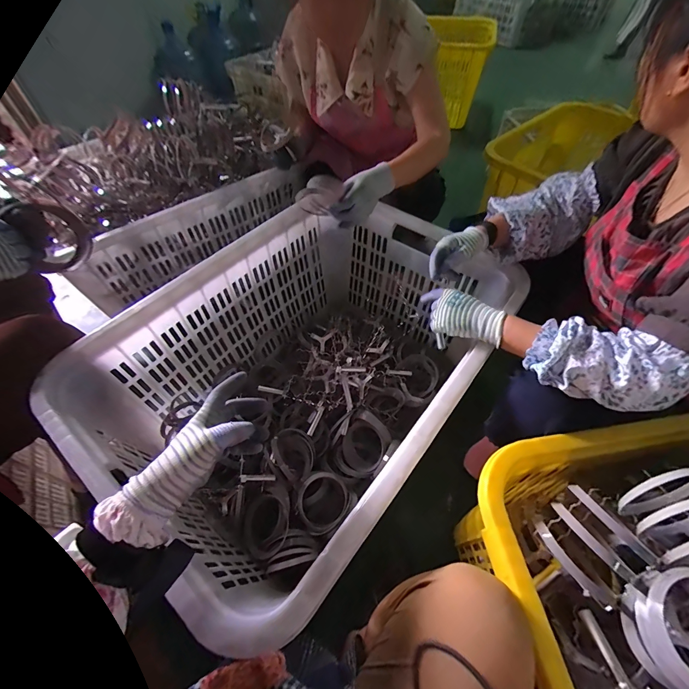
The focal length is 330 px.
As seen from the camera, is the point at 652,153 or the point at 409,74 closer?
the point at 652,153

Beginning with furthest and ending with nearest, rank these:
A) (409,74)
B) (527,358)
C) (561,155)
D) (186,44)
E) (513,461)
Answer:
1. (186,44)
2. (561,155)
3. (409,74)
4. (527,358)
5. (513,461)

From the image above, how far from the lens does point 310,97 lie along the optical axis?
89.1 centimetres

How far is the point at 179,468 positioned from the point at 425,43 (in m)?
0.94

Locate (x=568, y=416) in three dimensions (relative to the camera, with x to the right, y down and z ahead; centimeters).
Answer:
(32.7, 10.5, 48.2)

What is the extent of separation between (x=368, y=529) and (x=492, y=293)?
600 millimetres

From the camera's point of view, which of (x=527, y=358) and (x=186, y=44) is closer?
(x=527, y=358)

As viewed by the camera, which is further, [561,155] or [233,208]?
[561,155]

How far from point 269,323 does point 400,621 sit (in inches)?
28.86

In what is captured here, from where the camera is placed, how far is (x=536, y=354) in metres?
0.50

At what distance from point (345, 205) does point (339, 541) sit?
24.34 inches

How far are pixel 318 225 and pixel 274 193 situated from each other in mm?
239

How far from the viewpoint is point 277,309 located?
95.0 cm

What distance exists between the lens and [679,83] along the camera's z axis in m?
0.40

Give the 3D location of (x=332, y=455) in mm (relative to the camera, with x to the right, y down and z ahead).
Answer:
(-30, 274, 812)

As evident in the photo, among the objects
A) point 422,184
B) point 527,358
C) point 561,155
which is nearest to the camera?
point 527,358

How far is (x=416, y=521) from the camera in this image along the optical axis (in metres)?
0.78

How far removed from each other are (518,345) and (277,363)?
2.214 ft

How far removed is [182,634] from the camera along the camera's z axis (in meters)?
0.55

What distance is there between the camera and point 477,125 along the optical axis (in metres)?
2.04

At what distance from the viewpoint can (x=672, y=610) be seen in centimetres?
41.3

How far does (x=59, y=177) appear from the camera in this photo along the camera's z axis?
810 millimetres

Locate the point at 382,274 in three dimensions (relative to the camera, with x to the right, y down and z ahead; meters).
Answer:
(0.112, -0.207, 0.971)
